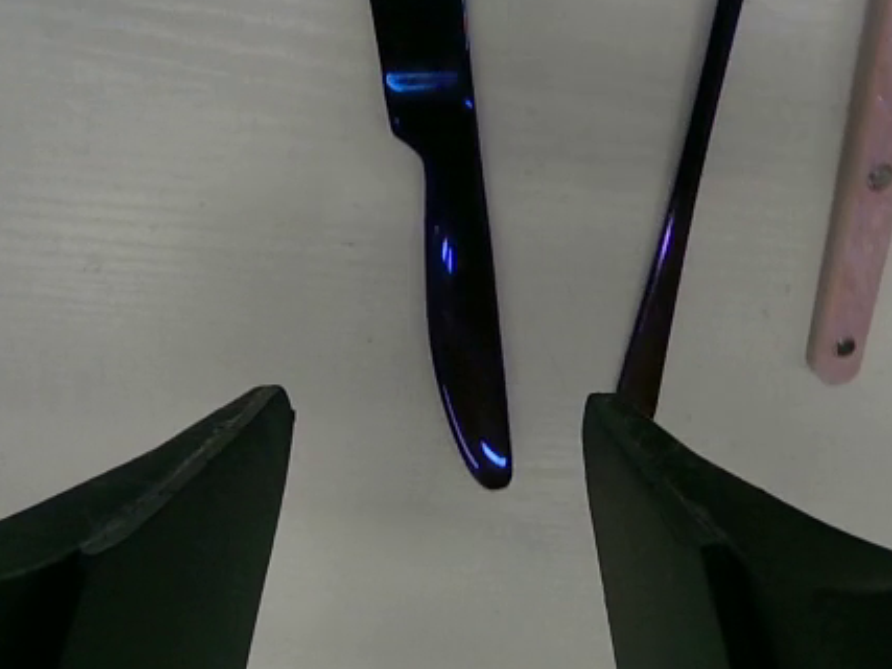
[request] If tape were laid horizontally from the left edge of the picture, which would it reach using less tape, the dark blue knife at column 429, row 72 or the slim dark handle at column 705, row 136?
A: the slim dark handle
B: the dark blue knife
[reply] B
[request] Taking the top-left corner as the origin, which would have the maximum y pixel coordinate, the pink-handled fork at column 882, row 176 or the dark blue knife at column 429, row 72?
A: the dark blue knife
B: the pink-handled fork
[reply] B
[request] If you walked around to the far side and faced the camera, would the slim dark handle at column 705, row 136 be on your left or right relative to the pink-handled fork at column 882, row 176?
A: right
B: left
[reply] A
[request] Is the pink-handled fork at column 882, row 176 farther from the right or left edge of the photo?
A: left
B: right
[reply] A
